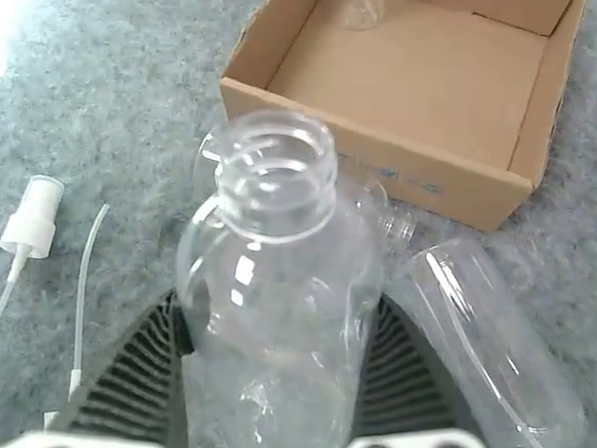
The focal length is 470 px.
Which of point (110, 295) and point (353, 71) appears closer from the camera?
point (110, 295)

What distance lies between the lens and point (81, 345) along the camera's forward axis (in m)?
0.25

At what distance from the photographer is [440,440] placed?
7.8 centimetres

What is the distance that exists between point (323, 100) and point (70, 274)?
199 mm

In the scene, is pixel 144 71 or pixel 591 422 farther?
pixel 144 71

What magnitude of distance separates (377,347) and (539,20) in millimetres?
335

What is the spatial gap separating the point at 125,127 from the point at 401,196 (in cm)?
18.7

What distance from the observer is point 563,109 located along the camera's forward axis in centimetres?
32.2

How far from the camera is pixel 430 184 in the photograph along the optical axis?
0.867 feet

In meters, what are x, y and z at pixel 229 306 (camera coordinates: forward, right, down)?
(0.117, -0.017, 0.020)

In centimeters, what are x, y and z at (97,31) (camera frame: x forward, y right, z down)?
(35.3, -15.1, -14.4)

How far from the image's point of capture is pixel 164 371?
0.10 meters

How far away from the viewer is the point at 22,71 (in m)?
0.34

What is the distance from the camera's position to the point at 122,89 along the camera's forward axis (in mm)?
329

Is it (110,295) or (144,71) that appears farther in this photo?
(144,71)

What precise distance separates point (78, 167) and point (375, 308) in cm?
24.8

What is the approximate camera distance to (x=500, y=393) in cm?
24.3

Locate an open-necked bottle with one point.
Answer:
(276, 269)
